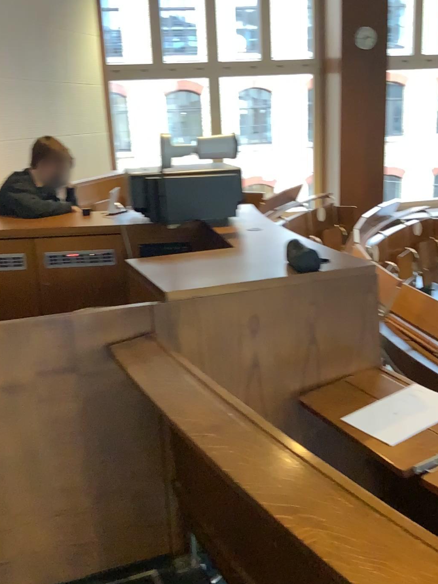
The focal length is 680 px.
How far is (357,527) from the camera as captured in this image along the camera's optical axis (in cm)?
98

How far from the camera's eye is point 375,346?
2320 millimetres

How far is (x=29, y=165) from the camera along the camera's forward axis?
3.92m

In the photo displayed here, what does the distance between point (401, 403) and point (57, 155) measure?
8.79 feet

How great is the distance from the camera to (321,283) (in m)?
2.14

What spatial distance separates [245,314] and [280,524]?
3.52 feet

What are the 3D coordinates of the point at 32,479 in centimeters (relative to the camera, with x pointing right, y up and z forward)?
(-54, -55, 196)

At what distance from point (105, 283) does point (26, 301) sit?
400mm

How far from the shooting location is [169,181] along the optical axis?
316 cm

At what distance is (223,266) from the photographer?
229cm

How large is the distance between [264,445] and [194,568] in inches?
41.6

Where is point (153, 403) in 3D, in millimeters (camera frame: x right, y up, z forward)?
(-147, -250, 1512)

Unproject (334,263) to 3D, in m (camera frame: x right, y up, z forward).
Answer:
(0.37, 0.09, 2.19)

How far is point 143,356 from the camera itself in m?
1.75

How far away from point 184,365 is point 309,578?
23.3 inches

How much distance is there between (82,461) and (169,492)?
0.31 meters

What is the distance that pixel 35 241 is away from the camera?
3.31 metres

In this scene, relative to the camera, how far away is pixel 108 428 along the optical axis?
2.01m
